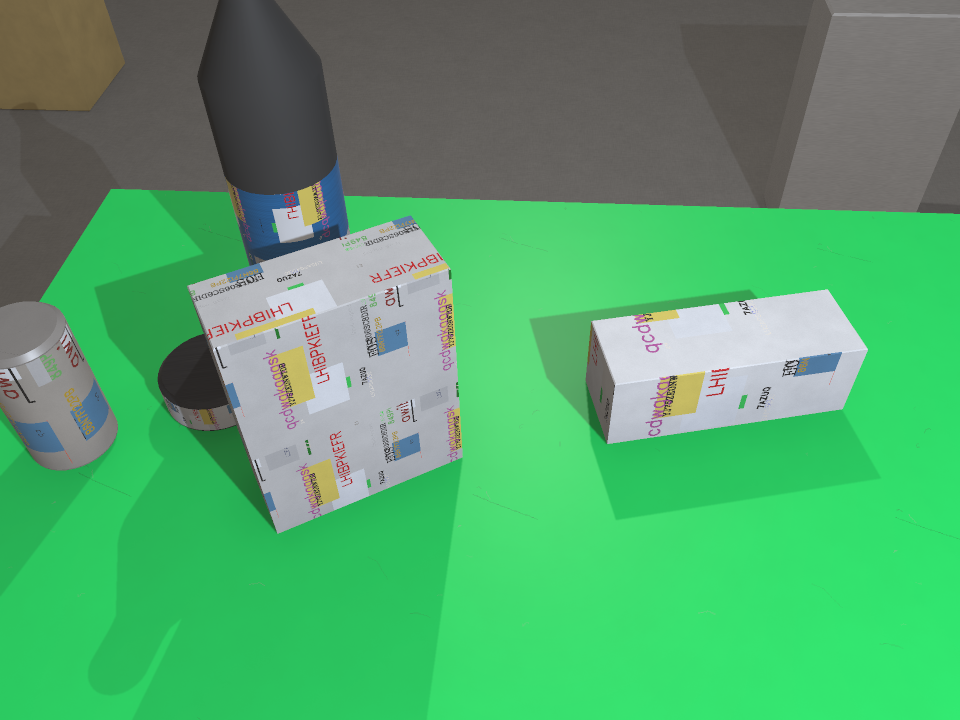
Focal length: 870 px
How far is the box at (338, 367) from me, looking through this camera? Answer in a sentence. The range from the camera to the box at (338, 367) is 54.0 cm.
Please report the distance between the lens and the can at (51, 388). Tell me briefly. The can at (51, 388) is at a depth of 60.6 cm.
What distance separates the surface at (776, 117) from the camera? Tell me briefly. The surface at (776, 117) sits 213.8 cm from the camera.
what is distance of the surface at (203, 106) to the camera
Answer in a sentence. The photo places the surface at (203, 106) at a depth of 223.9 cm.
